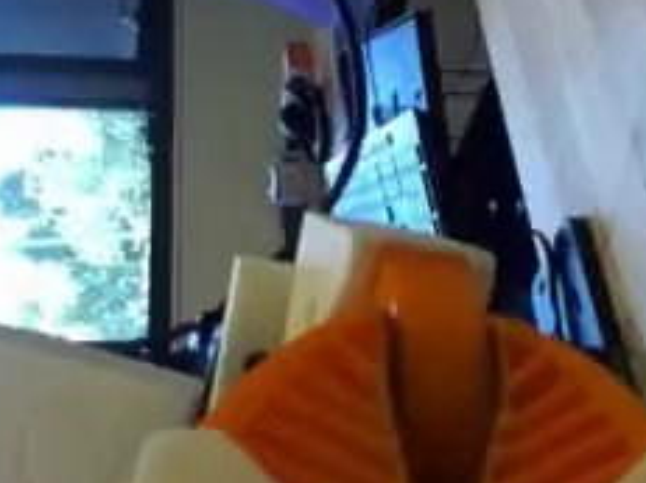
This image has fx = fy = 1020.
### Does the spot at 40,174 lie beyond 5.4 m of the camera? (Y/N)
N

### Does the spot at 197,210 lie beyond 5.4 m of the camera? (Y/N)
N

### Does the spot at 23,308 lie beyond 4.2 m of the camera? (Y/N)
N

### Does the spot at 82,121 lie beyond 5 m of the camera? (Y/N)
N

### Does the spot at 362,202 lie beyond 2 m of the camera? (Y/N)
N

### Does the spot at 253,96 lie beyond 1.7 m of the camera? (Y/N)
Y

